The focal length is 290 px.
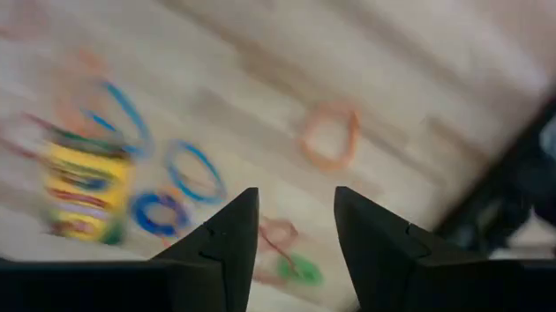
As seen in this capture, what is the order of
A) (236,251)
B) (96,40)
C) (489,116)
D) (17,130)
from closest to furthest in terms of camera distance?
(236,251)
(96,40)
(17,130)
(489,116)

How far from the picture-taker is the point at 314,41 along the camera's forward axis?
0.808ft

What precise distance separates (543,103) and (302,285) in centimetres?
32.1

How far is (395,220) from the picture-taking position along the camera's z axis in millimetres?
79

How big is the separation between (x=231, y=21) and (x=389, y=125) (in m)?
0.174

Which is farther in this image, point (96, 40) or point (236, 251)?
point (96, 40)

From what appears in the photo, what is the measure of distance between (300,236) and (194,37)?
0.230m

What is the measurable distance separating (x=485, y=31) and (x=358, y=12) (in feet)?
0.381

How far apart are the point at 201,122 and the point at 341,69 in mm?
136

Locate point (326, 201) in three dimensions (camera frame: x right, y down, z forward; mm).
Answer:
(52, 49, 310)

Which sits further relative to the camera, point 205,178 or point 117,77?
point 205,178

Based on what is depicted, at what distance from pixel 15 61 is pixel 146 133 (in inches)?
4.61

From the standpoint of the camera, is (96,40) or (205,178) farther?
(205,178)

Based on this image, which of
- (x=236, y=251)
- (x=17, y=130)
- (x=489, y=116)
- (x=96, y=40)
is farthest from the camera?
(x=489, y=116)

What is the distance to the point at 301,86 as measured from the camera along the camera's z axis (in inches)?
10.25

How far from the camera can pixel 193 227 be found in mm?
311

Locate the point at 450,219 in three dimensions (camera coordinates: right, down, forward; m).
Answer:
(0.192, 0.071, 0.319)

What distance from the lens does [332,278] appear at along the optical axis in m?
0.354

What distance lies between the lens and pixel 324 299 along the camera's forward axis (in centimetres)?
36.7

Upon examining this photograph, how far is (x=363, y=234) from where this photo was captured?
0.082 metres

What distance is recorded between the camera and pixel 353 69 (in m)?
0.257

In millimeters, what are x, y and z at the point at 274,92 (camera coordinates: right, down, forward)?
(-4, -57, 261)

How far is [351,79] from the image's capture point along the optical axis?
0.261 meters
